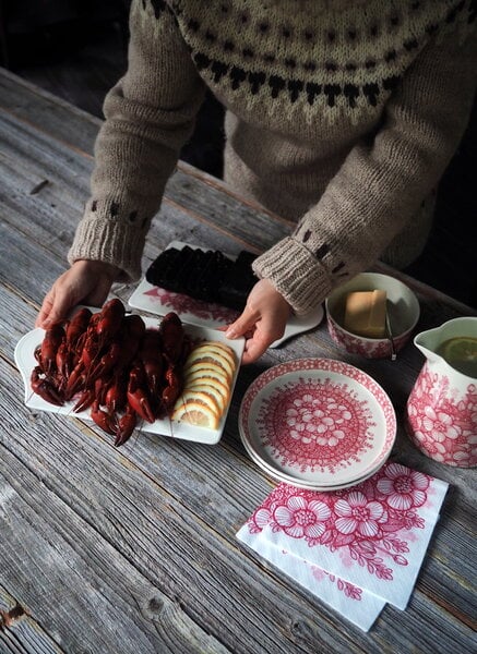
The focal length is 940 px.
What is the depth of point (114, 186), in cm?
125.7
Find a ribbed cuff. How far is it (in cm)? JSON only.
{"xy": [109, 244], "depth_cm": 122.7}
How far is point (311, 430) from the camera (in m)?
1.131
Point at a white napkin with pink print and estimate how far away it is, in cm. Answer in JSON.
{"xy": [350, 537], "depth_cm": 103.5}
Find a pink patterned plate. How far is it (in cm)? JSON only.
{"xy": [209, 309], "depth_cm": 129.6}
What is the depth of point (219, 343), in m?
1.182
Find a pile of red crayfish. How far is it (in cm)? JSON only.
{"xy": [112, 366], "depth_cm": 114.8}
